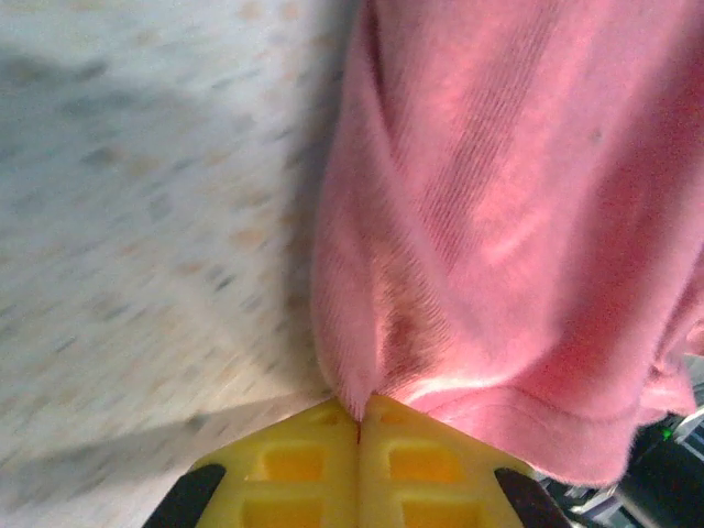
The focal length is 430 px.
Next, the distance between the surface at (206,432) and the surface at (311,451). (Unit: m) Roughly 0.026 metres.
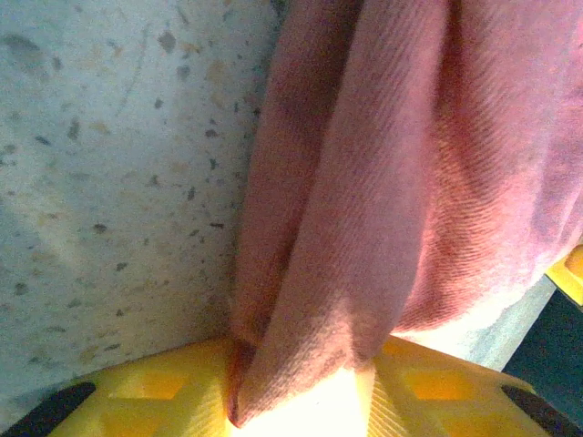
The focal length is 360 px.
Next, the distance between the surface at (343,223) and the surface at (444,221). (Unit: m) Roughly 0.034 metres.
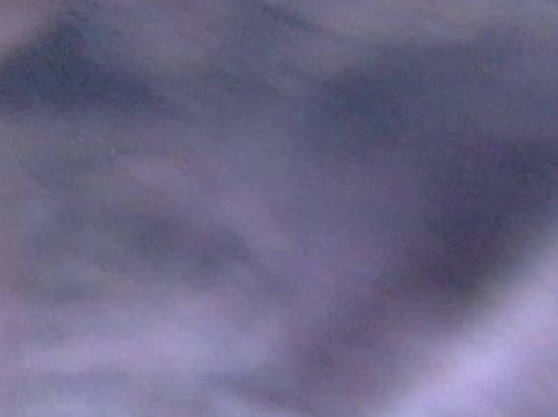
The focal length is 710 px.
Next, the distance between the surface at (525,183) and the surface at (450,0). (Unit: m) Roughly 0.032 metres.
